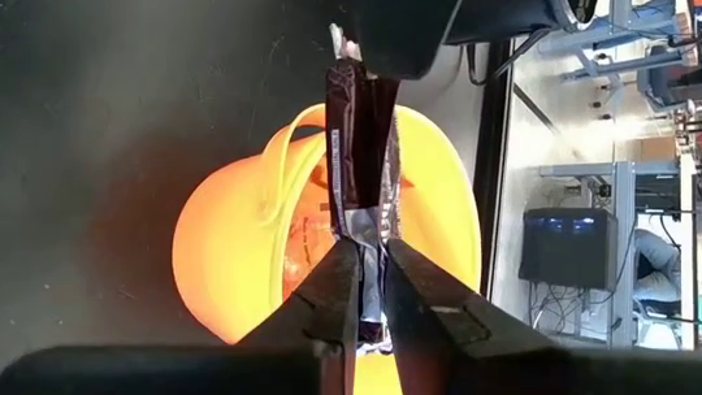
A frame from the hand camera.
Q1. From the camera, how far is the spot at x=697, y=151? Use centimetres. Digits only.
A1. 303.1

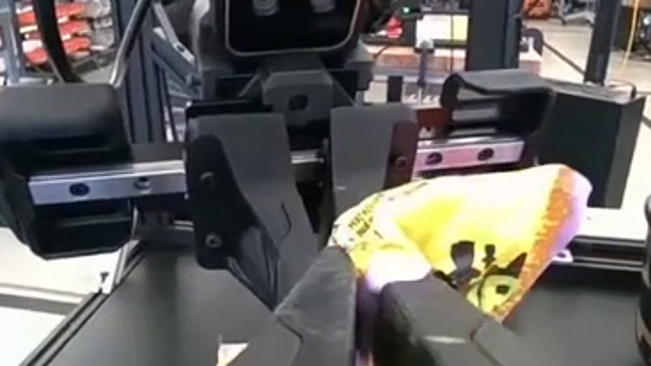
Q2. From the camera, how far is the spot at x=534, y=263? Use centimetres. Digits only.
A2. 11.6

